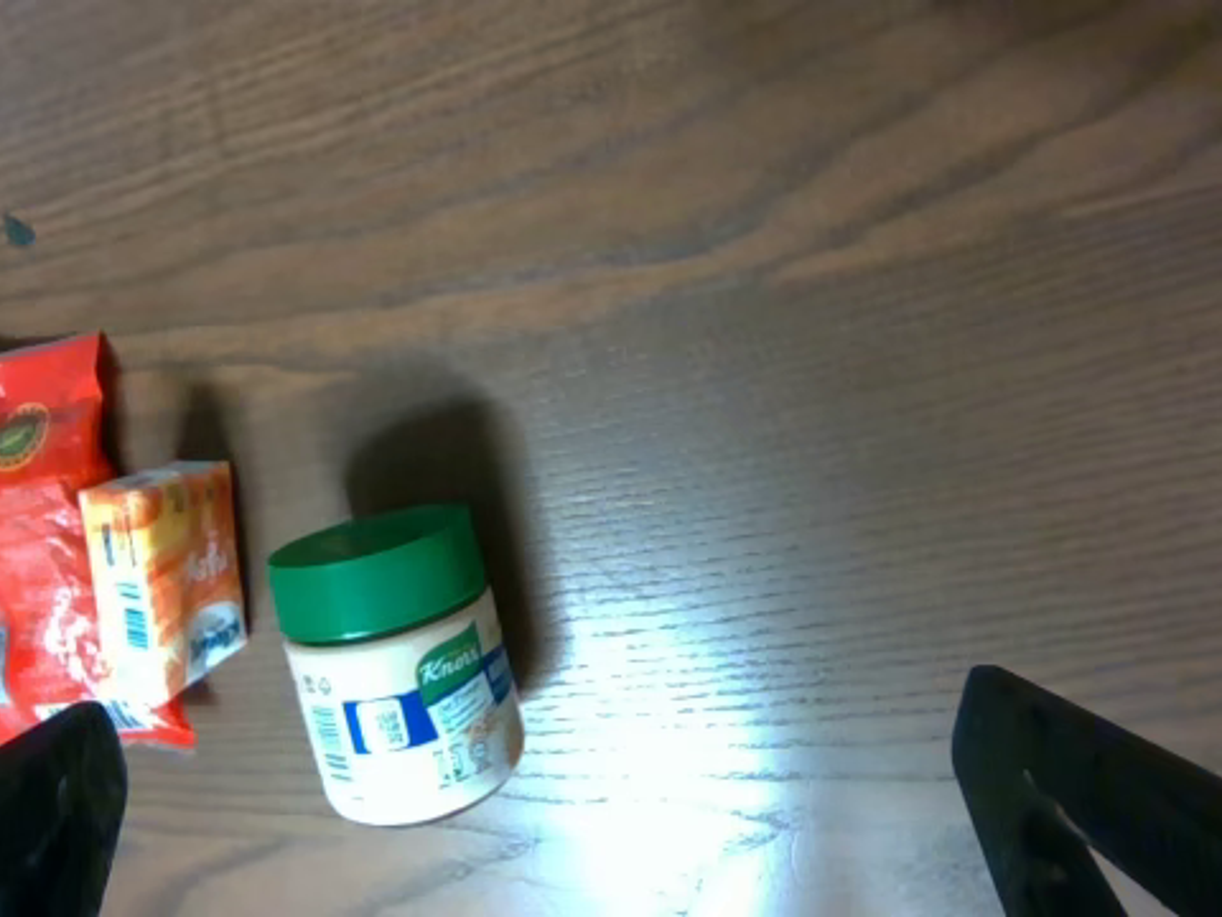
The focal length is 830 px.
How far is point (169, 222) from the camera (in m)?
0.295
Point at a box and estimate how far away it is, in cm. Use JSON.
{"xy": [159, 513], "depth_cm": 27.5}
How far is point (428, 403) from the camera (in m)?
0.281
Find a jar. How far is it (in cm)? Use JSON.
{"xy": [385, 610], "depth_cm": 23.0}
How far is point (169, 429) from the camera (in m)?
0.312
